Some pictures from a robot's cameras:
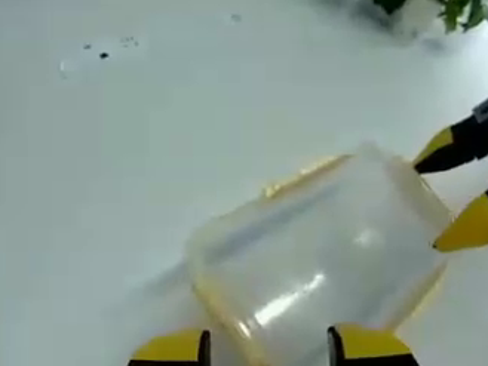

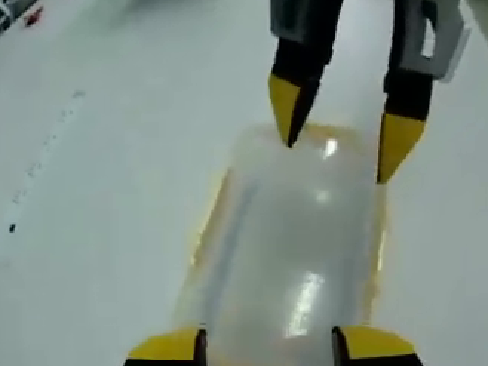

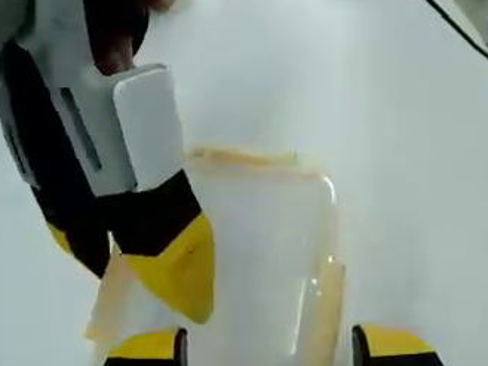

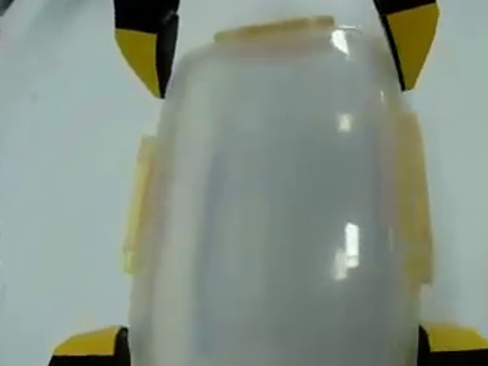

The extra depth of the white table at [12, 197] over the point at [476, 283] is 15.5 centimeters.
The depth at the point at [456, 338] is 7.5 centimeters.
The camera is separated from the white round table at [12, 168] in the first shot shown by 22.8 centimeters.
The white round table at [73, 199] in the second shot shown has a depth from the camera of 31.1 centimeters.
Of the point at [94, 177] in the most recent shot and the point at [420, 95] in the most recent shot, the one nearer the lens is the point at [420, 95] in the most recent shot.
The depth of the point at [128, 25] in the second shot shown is 48.5 centimeters.
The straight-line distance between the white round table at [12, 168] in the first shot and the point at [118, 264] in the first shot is 13.9 centimeters.
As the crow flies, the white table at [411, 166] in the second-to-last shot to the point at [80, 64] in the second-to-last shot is 24.2 centimeters.
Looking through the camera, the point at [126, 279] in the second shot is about 25.9 centimeters away.
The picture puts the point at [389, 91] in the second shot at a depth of 13.2 centimeters.
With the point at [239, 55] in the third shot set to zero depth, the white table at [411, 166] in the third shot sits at -13.4 centimeters.
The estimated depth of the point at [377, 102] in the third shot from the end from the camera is 32.3 centimeters.
